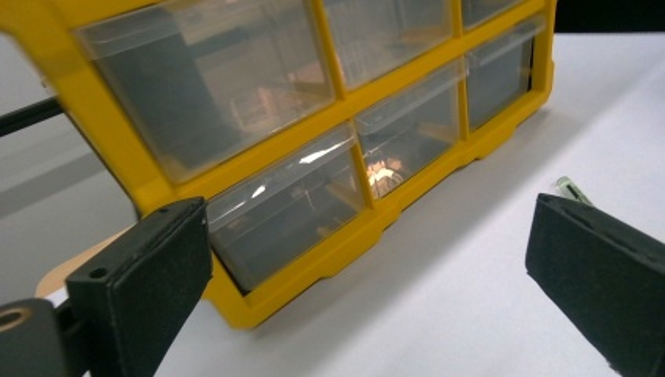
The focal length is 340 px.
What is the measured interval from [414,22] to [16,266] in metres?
1.458

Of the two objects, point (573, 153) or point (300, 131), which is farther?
point (573, 153)

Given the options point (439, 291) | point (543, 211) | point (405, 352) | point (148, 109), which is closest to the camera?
point (543, 211)

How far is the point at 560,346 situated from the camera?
18.4 cm

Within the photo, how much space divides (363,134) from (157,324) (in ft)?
0.622

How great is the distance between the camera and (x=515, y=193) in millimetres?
285

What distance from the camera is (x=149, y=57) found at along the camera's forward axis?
6.20 inches

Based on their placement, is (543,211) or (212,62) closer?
(543,211)

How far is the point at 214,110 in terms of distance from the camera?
18.4cm

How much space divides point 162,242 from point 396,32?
22.2 cm

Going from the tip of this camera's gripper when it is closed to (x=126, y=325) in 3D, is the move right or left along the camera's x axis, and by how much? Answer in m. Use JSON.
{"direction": "left", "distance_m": 0.047}

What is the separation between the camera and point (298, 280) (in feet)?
0.799

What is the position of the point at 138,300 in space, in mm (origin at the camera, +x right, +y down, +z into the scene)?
(-37, 21, 64)

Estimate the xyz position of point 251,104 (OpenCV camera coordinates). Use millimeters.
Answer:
(-47, -48, 195)

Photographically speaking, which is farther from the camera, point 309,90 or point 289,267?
point 289,267

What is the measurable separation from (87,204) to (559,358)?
1416mm

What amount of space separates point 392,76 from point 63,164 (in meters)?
1.273

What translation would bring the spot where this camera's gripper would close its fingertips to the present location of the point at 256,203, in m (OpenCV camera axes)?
(-0.055, 0.001, 0.090)

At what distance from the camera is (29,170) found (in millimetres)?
1060

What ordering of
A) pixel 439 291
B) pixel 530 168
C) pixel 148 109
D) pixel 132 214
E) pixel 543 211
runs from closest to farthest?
1. pixel 543 211
2. pixel 148 109
3. pixel 439 291
4. pixel 530 168
5. pixel 132 214

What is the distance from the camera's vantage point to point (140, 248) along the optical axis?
0.220ft

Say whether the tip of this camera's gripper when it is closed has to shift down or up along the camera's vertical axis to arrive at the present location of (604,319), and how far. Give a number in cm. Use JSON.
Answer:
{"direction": "down", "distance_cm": 2.0}

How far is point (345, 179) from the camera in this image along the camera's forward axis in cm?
25.7

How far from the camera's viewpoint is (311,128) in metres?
0.215

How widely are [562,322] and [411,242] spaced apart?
11.0cm

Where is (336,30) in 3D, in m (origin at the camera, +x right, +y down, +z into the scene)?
(0.002, -0.098, 0.211)

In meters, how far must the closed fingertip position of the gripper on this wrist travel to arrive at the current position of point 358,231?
0.152
